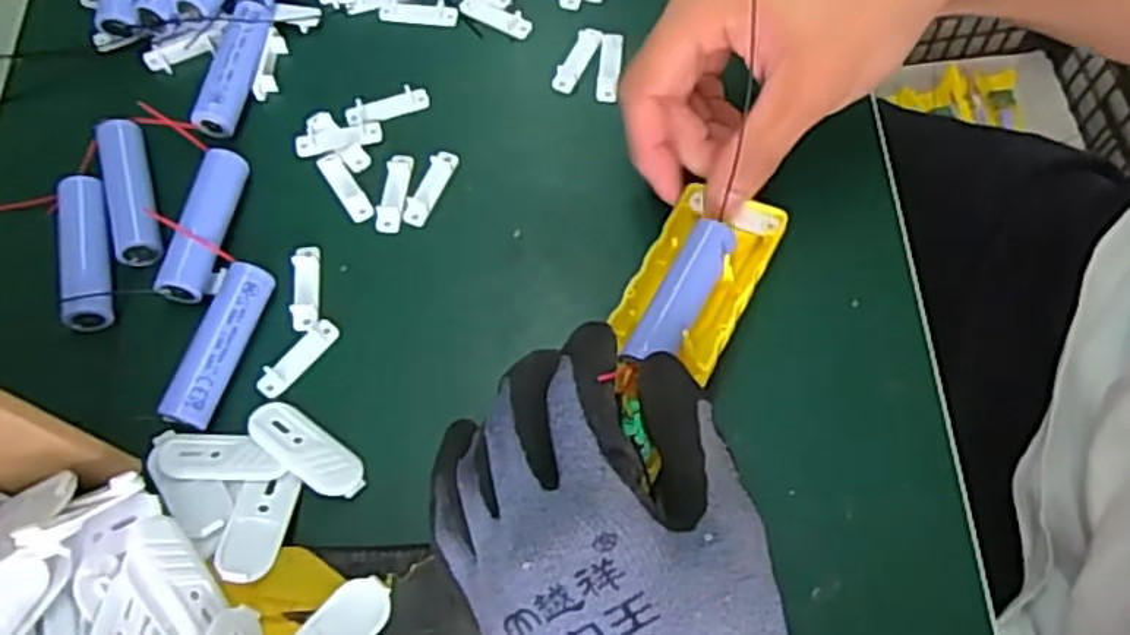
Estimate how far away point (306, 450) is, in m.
0.32
